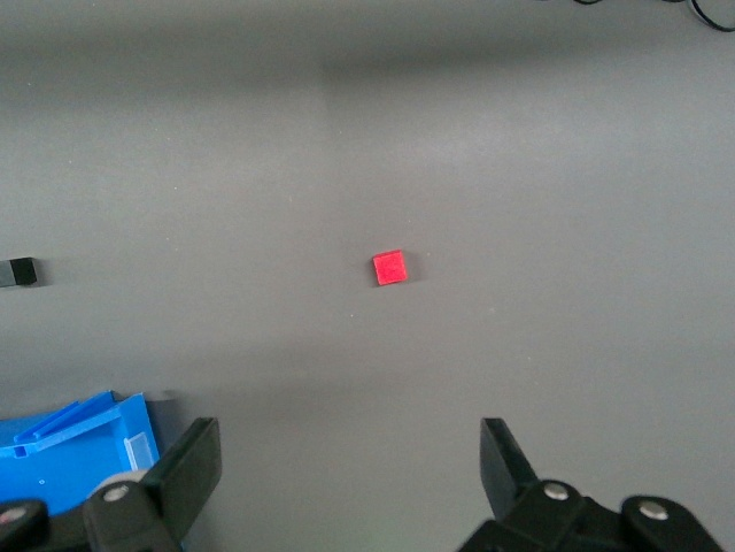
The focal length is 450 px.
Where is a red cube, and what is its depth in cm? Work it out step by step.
Location: (391, 268)
Edges: (373, 271), (405, 264)
Size in pixels = √((405 − 373)² + (271 − 264)²) = 33 px
Physical size ≈ 4.3 cm
Distance = focal length × physical size ÷ size in pixels = 450 × 4.3 ÷ 33 = 58.6 cm
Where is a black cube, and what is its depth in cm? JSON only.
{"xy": [18, 271], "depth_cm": 59.1}
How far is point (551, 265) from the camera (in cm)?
58.7
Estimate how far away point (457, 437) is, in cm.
62.6
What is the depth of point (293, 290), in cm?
60.6
